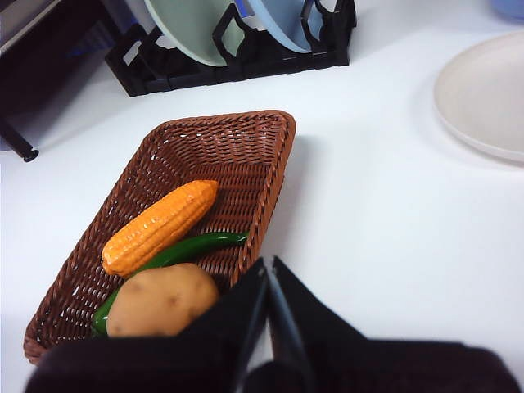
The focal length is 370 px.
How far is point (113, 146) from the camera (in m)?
0.60
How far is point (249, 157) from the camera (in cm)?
44.4
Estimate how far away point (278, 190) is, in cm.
35.2
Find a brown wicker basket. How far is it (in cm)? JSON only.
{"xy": [241, 151], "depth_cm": 44.4}
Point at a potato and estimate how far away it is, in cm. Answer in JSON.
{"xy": [159, 300], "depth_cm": 28.7}
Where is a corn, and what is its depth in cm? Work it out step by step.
Position in the image: (162, 224)
Endpoints: (103, 266), (217, 186)
Size in pixels = √((217 - 103)² + (266 - 186)²) = 139 px
Actual size ≈ 13.6 cm
Depth = focal length × actual size / size in pixels = 370 × 13.6 / 139 = 36.2 cm
